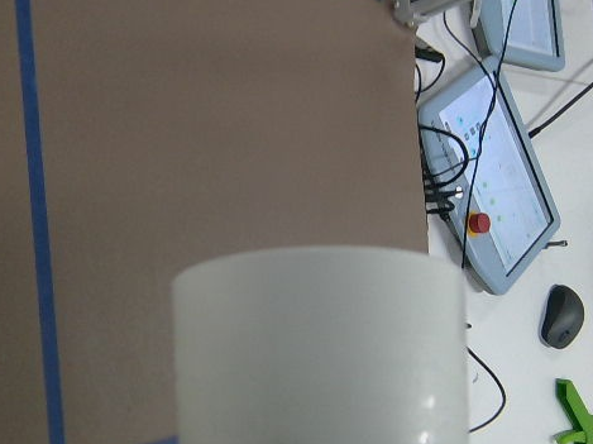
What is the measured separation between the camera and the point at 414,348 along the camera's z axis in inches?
4.47

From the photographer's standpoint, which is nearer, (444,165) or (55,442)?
(55,442)

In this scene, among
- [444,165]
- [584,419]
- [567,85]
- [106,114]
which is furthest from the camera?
[567,85]

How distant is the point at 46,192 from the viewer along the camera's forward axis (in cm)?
38.7

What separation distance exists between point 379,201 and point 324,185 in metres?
0.075

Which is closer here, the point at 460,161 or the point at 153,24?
the point at 153,24

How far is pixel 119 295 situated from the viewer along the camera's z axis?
0.414 meters

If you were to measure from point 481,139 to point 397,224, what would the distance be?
0.997 feet

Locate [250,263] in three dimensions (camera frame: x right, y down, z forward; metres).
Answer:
(-0.009, 0.008, 0.114)

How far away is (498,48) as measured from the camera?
0.882 metres

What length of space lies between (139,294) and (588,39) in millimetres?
1053

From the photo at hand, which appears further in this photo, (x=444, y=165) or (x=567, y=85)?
(x=567, y=85)

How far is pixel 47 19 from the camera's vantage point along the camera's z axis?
0.397 meters

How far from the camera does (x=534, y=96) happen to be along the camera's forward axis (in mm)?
992

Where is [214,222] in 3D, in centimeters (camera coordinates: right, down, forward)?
(-6.6, 0.0, 46.9)

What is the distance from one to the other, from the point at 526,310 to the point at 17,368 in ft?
2.559

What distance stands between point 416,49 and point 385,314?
683mm

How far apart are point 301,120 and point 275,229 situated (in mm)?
105

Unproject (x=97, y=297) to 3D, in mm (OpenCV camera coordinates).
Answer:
(-139, 53, 404)

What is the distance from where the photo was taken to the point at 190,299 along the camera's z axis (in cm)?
12.5

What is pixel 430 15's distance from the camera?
1.991 feet

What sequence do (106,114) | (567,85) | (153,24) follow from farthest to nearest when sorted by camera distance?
(567,85) → (153,24) → (106,114)

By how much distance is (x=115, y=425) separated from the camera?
40.5cm
